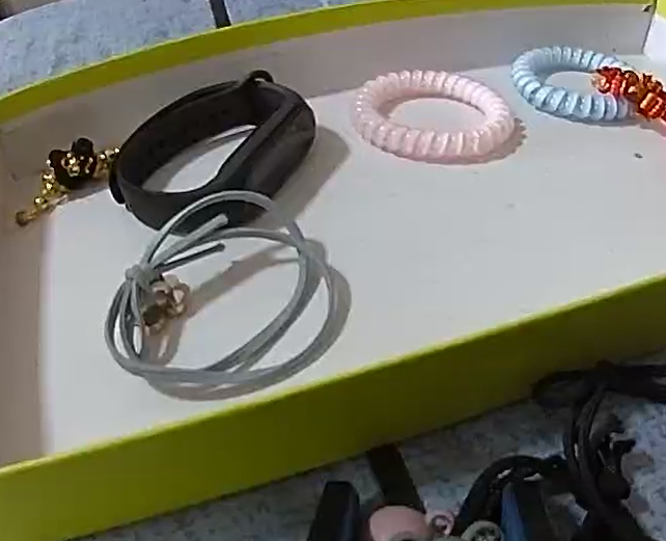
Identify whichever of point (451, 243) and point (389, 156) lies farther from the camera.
Point (389, 156).
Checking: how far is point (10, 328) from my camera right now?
16.3 cm.
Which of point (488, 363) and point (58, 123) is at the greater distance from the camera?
Point (58, 123).
